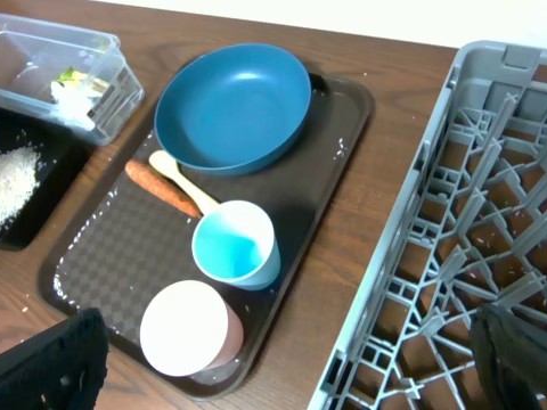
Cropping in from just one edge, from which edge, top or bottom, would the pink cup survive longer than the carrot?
top

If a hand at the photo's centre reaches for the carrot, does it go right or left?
left

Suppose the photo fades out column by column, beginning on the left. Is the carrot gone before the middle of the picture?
yes

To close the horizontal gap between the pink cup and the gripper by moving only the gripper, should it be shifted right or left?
left

